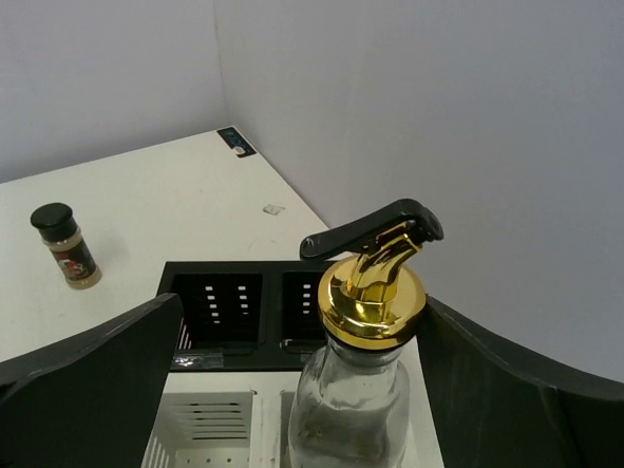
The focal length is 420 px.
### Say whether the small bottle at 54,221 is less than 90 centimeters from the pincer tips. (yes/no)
Yes

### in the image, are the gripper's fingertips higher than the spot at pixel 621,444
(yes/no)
Yes

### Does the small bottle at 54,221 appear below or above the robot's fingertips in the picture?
Above

